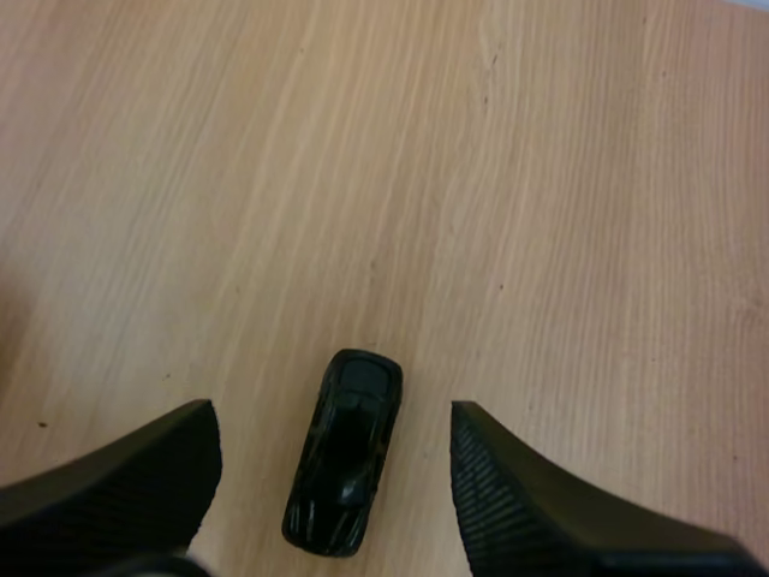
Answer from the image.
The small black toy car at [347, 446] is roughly 0.027 m across.
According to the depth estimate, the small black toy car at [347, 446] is 0.150 m from the camera.
